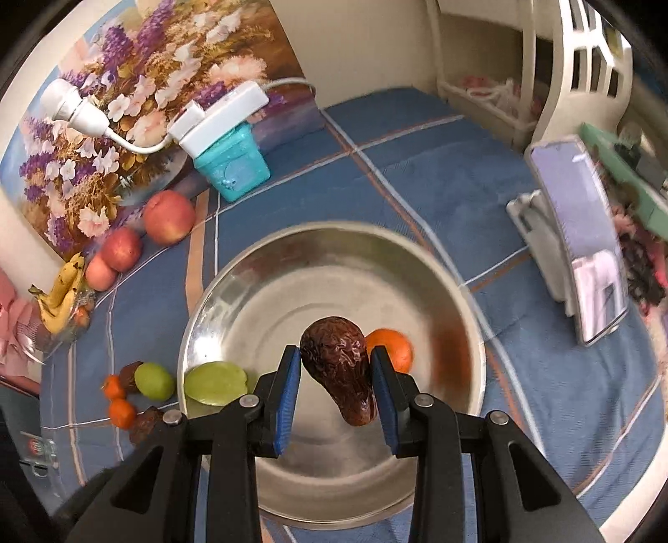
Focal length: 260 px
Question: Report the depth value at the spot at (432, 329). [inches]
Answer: around 6.6 in

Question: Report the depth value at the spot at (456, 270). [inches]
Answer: around 7.4 in

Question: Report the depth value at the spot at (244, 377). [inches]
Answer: around 7.2 in

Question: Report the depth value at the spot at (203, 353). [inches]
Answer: around 7.9 in

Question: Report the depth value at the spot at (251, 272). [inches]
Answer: around 8.7 in

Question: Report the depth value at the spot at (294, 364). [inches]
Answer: around 4.1 in

